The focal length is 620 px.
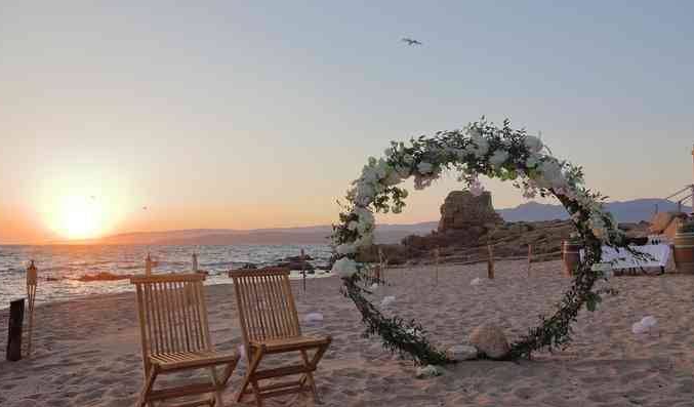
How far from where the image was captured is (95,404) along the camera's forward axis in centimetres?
459

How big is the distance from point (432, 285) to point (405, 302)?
3851mm

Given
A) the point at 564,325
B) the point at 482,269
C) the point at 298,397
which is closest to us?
the point at 298,397

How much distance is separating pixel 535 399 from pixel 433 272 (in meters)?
16.8

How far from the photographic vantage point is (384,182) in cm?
524

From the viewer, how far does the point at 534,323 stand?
25.3 ft

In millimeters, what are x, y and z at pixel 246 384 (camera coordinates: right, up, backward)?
(-685, -1239, -4268)

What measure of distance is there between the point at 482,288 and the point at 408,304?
278cm

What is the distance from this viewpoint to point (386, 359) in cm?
575

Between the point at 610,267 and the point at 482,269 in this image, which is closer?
the point at 610,267

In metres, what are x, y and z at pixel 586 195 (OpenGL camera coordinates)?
(2.01, 0.07, -5.18)

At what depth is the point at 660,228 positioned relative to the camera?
18158 millimetres

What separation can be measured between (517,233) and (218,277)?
1512cm

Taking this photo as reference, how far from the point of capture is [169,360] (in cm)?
390

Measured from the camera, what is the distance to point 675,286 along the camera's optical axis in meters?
10.3

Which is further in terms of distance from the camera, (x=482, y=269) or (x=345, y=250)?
(x=482, y=269)

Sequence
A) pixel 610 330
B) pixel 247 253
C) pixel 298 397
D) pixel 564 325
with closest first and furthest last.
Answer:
pixel 298 397, pixel 564 325, pixel 610 330, pixel 247 253

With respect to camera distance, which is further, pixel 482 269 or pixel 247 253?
pixel 247 253

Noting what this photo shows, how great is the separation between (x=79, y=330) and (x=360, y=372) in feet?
19.6

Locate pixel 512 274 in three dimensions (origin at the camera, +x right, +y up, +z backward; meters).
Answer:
(4.33, -1.86, -16.28)

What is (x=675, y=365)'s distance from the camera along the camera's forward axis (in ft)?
16.2

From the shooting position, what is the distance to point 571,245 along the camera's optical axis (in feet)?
45.6

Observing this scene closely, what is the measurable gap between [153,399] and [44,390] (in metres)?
1.94
